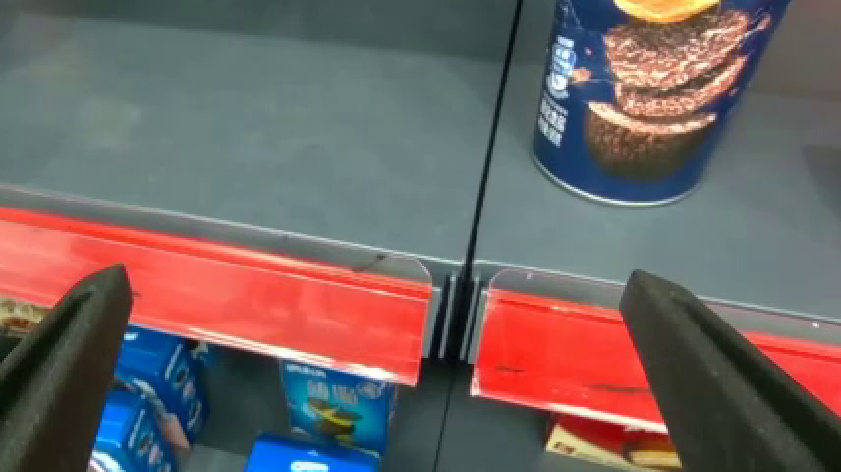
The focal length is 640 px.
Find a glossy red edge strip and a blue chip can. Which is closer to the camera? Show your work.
Glossy red edge strip: pixel (559, 360), depth ≈ 21.6 cm
Blue chip can: pixel (667, 16), depth ≈ 18.4 cm
Compare the depths: 18.4 < 21.6
Closer to the camera: blue chip can
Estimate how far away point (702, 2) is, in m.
0.178
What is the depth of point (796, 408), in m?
0.085
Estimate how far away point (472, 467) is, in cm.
57.7
